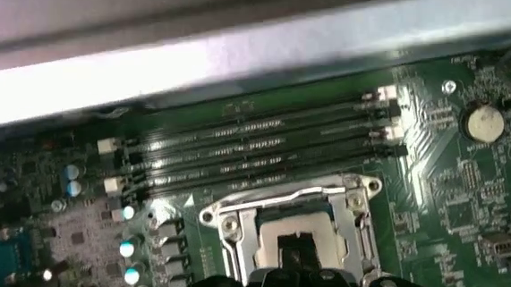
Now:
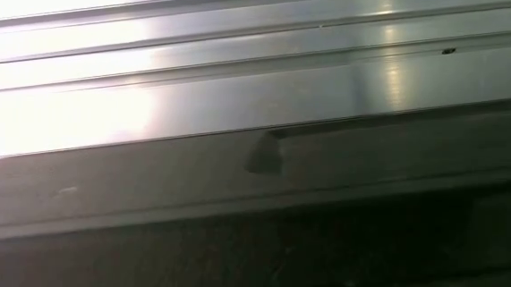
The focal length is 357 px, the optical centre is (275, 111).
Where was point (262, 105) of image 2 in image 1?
hidden
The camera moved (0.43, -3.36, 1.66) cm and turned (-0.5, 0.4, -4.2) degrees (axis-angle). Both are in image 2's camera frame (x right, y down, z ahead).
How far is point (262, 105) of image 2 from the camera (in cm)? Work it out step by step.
In image 1: hidden, so can't triangulate
Depth by eye ~ 23.0 cm
